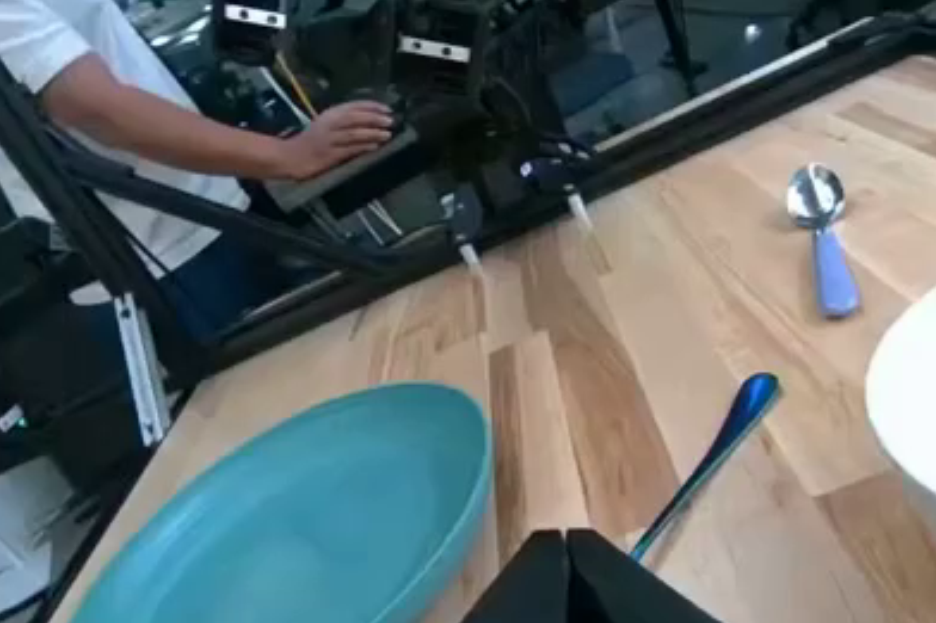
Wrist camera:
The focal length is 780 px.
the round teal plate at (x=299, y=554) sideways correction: Left: 117 mm
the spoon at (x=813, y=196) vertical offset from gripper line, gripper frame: Up: 22 mm
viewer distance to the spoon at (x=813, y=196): 483 mm
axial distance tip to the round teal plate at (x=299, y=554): 271 mm
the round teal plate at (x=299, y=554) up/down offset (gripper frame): Down: 154 mm
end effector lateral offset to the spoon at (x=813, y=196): Right: 185 mm
